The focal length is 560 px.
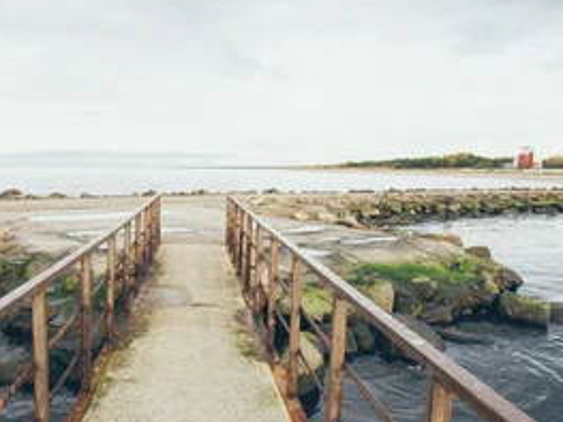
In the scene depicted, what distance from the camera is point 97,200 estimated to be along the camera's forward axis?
79.1ft

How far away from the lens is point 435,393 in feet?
6.41

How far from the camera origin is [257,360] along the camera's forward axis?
488cm

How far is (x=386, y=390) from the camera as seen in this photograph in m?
6.89

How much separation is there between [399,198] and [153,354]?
25960 mm

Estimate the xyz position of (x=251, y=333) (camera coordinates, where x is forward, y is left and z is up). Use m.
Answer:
(5.57, 0.33, -1.23)

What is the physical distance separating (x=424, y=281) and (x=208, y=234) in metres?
4.74

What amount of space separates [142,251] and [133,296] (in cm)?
137

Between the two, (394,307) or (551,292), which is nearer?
(394,307)

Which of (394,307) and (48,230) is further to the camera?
(48,230)

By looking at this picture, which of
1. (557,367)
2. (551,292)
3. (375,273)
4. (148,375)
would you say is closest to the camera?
(148,375)

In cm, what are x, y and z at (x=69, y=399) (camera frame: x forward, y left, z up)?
(562, 227, -202)

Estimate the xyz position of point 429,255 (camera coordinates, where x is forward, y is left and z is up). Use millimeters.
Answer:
(11769, -2848, -936)

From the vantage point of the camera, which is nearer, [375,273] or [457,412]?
[457,412]

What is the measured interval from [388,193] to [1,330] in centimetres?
2683

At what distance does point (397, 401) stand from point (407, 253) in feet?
17.8

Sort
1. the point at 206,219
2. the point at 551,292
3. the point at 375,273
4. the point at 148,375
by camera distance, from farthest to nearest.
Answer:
the point at 206,219, the point at 551,292, the point at 375,273, the point at 148,375

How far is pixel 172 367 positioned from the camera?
180 inches

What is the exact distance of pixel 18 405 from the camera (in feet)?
18.7

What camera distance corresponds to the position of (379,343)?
810 centimetres

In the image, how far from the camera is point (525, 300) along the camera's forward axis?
1025 cm

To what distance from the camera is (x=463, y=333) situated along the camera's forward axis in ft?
30.6

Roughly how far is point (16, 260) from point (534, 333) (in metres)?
9.16
